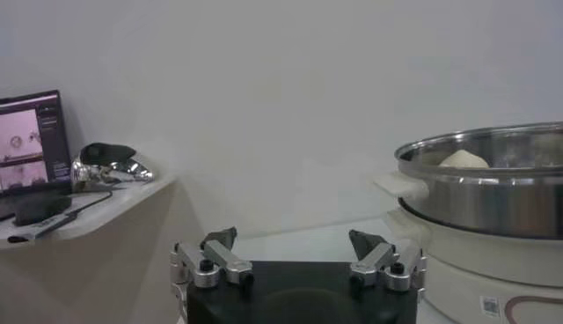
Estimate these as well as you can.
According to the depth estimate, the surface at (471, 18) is 25.8 inches from the camera.
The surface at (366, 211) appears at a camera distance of 29.5 inches.
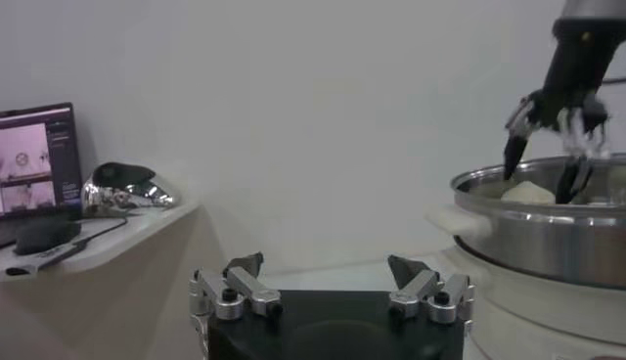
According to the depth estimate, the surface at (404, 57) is 26.5 inches from the camera.
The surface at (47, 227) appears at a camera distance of 19.3 inches.
